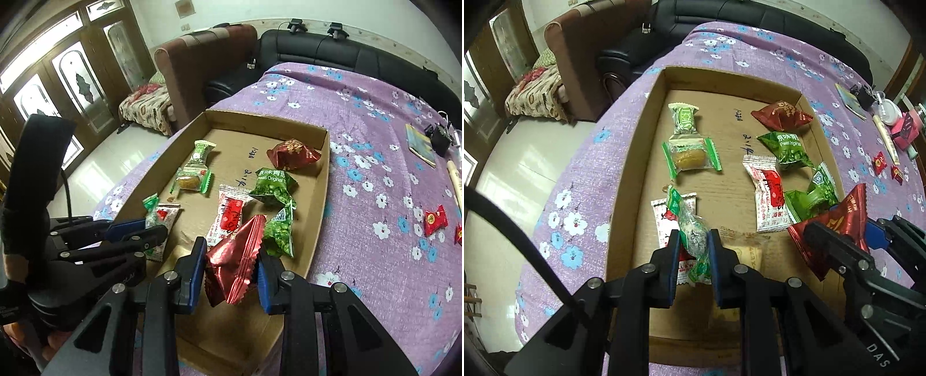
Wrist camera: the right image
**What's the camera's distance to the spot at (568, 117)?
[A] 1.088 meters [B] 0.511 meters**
[A]

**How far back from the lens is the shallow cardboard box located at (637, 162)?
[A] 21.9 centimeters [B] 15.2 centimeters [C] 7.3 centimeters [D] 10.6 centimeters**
[B]

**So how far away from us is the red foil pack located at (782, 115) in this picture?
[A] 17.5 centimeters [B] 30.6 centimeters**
[A]

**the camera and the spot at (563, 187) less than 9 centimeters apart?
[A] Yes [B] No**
[B]

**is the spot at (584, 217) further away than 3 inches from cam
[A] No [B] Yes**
[B]

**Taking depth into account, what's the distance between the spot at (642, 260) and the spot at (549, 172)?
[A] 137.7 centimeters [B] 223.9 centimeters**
[A]

